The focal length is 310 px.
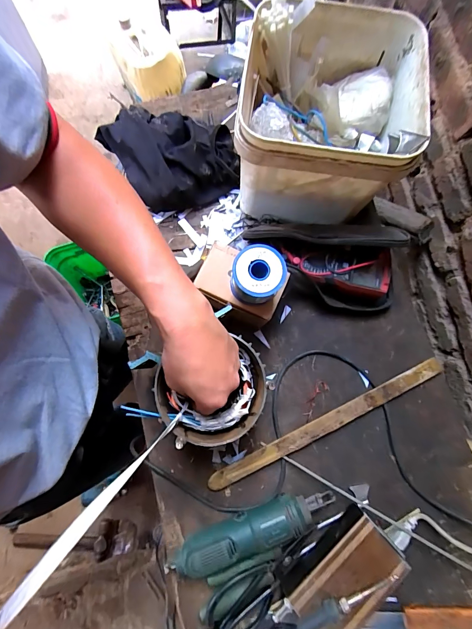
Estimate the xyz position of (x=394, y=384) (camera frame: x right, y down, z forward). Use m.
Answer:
(0.232, 0.102, 0.470)

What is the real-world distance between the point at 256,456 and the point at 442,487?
0.855 ft

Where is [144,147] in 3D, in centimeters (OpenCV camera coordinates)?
(-14.1, -25.9, 45.8)

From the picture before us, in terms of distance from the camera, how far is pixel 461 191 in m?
0.541

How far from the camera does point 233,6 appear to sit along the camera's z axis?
1.539 m

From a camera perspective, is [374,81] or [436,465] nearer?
[374,81]

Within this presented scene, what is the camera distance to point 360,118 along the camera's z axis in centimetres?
39.6

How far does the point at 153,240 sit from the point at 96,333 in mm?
184

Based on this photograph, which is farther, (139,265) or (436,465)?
(436,465)

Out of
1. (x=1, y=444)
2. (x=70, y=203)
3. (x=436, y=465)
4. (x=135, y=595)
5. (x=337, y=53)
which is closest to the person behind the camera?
(x=70, y=203)

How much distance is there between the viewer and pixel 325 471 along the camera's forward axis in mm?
465

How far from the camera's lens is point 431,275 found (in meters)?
0.664

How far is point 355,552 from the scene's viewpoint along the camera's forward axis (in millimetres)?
404

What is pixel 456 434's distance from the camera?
461mm

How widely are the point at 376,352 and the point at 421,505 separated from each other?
0.214 meters

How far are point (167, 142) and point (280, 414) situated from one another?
1.500 feet

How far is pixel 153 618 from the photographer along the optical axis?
3.325 feet

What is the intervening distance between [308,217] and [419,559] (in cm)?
49.7

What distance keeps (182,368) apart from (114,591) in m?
1.176

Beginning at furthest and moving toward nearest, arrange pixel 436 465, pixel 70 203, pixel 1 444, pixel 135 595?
pixel 135 595, pixel 436 465, pixel 1 444, pixel 70 203

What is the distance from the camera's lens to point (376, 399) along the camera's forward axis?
1.527ft

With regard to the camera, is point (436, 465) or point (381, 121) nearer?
point (381, 121)

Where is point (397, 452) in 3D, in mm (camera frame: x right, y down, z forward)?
(232, 199, 465)
